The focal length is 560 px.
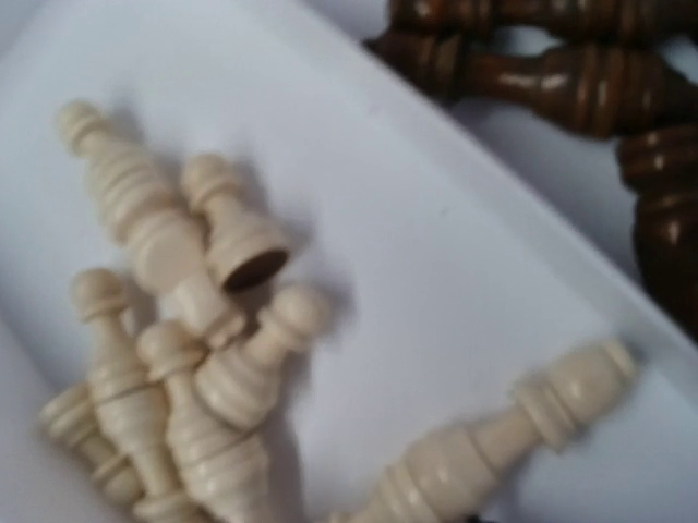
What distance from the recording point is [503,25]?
9.8 cm

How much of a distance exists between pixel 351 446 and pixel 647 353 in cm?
5.8

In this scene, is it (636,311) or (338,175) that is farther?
(338,175)

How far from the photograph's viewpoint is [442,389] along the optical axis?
0.331 ft

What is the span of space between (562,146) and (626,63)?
0.064 feet

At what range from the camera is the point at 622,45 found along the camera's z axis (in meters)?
0.087

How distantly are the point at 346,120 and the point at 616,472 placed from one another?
8.5 centimetres

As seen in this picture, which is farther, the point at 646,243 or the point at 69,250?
the point at 69,250

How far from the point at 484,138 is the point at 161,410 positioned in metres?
0.080

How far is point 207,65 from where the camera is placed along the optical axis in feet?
0.377

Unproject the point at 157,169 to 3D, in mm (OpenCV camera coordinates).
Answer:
(-39, -20, 113)

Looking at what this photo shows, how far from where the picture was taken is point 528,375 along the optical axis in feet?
0.321

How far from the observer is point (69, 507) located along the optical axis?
3.88 inches

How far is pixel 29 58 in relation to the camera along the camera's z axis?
0.127m

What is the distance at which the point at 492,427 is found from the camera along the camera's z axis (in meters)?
0.095

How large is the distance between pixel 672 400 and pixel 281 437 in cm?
7.4

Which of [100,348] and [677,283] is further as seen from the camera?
[100,348]

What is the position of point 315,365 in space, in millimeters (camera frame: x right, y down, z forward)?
(-5, 20, 106)

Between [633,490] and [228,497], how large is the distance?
0.247ft

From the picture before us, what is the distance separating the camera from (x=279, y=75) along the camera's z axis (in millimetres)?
111

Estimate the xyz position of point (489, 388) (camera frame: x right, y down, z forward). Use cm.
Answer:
(2.7, 2.3, 9.9)
